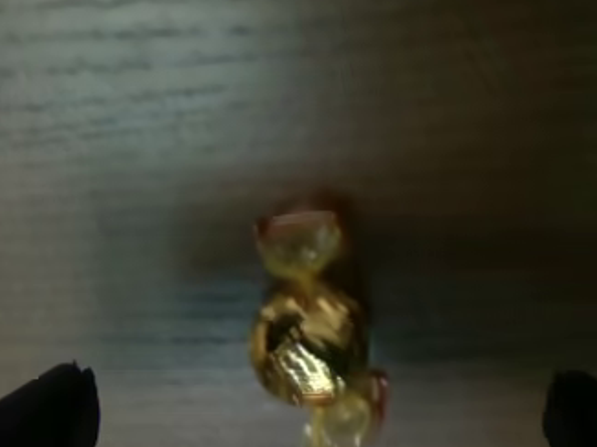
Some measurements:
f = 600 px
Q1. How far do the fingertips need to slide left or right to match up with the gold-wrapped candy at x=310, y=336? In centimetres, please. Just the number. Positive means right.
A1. -0.4

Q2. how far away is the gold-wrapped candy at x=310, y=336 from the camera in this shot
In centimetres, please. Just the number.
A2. 10.6

